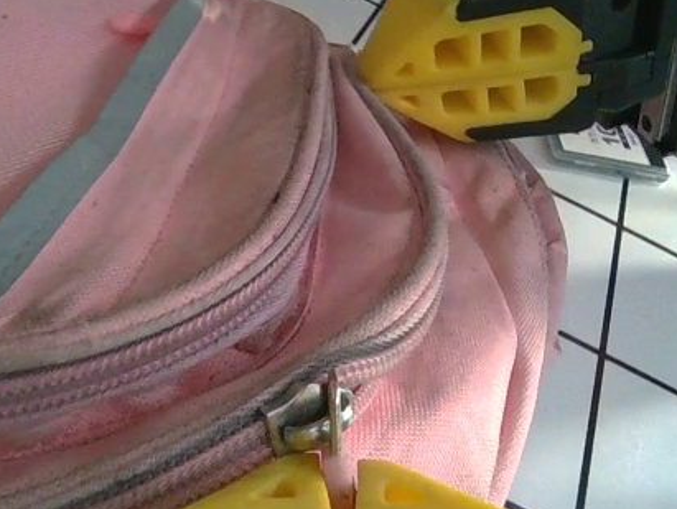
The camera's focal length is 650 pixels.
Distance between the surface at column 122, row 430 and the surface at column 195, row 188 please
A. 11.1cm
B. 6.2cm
B
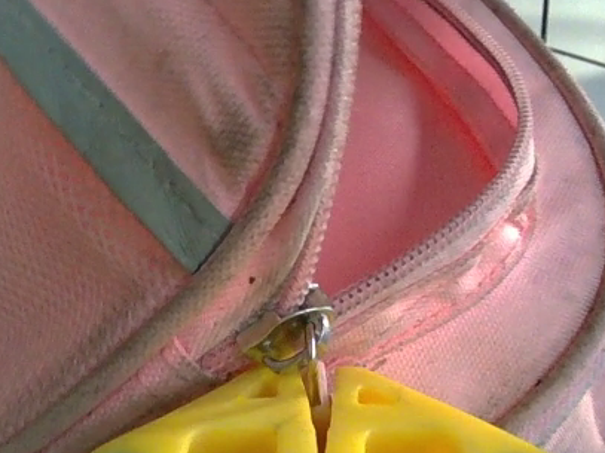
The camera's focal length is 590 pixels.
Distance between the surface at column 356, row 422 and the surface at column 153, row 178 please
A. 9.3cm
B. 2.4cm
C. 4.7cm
C
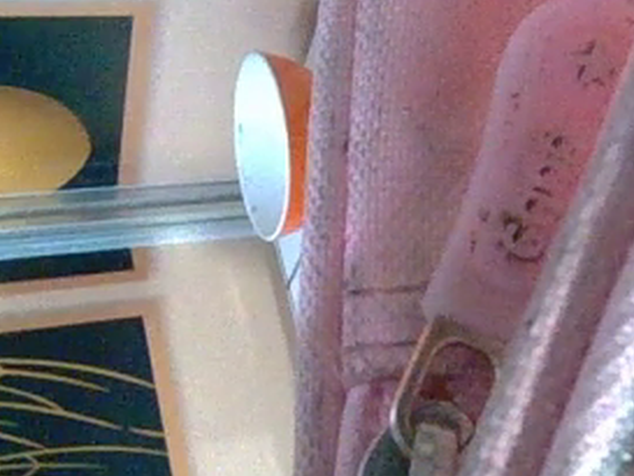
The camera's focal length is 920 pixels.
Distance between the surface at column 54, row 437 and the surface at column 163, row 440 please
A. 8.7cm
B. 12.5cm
A
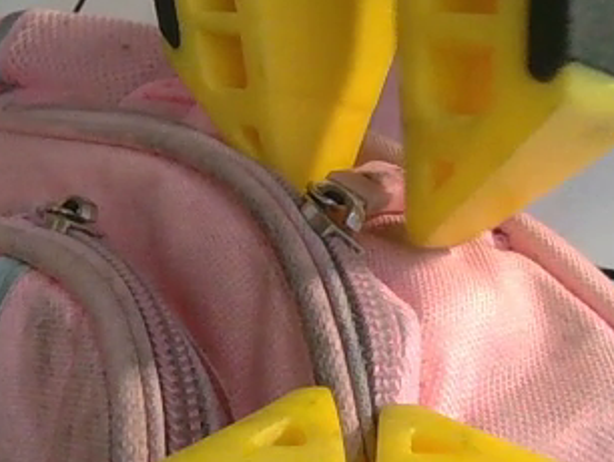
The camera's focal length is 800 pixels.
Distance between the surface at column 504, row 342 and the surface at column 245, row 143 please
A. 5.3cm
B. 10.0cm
A
